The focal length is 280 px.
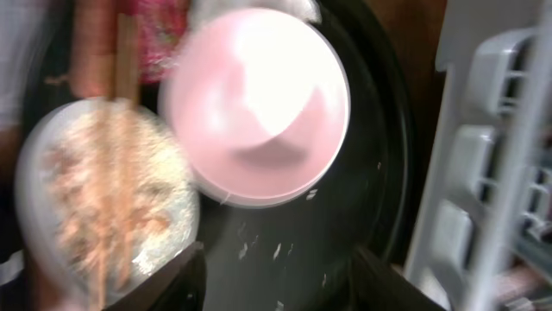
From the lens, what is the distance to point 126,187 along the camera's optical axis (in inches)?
9.78

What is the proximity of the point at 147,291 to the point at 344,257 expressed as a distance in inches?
7.26

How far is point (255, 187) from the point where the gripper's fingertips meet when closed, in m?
0.096

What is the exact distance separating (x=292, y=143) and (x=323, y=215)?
2.44 inches

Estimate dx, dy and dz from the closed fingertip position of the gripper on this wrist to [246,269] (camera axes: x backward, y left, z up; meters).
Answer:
(-0.145, 0.023, -0.064)

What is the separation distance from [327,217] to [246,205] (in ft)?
0.219

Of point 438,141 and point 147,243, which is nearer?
point 438,141

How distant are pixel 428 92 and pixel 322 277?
6.31 inches

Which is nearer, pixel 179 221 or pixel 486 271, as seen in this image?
pixel 486 271

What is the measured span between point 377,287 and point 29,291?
1.244ft

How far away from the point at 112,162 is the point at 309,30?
0.203 meters

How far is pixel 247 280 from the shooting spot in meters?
0.241

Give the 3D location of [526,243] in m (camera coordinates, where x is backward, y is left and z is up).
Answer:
(-0.173, -0.158, -0.055)

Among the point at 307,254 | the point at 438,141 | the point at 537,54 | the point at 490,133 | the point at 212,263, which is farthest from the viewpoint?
the point at 212,263

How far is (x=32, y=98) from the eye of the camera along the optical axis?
27.3cm

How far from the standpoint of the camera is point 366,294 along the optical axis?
7.7 cm

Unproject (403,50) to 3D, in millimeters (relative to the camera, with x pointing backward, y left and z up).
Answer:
(-194, -90, 72)

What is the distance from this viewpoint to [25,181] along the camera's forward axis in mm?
277

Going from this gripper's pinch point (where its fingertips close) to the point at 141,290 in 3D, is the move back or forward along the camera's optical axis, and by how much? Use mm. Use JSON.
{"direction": "back", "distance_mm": 32}

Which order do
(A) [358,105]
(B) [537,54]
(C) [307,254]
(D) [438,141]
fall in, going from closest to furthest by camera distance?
1. (B) [537,54]
2. (D) [438,141]
3. (A) [358,105]
4. (C) [307,254]

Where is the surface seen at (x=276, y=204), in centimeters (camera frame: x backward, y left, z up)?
(-22.7, -0.2, -4.0)

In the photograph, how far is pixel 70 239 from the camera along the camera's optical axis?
0.271 m

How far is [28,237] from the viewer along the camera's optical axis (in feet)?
0.958

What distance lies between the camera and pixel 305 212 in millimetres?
222

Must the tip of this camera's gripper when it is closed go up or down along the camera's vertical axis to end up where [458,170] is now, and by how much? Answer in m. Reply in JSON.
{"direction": "up", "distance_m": 0.027}

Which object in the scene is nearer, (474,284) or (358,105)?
(474,284)

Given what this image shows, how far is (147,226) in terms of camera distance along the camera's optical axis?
0.821 feet
